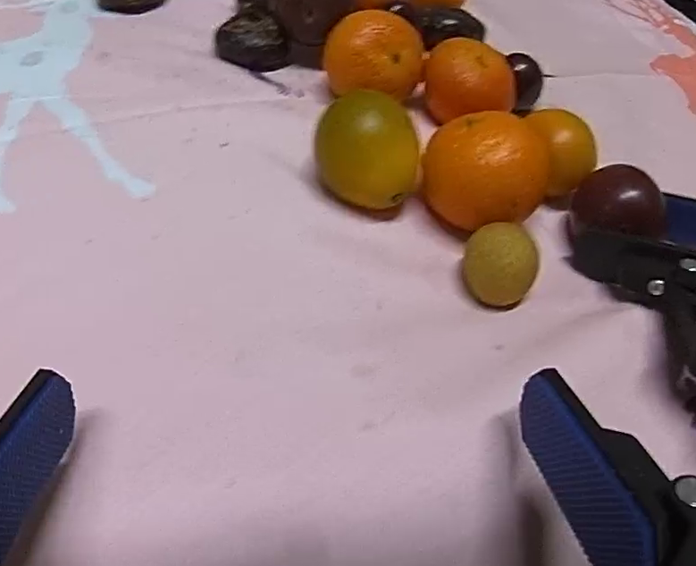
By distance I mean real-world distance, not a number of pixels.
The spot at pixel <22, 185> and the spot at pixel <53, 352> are 7.4 cm apart.
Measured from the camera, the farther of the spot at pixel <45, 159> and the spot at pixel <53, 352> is the spot at pixel <45, 159>.
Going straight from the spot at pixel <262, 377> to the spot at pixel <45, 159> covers 11.9 cm.
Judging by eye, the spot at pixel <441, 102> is 22.0 cm from the camera.
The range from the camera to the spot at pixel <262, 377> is 14.0 cm.
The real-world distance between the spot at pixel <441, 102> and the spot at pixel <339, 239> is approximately 8.4 cm.
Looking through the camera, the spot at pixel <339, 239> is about 17.9 cm away.
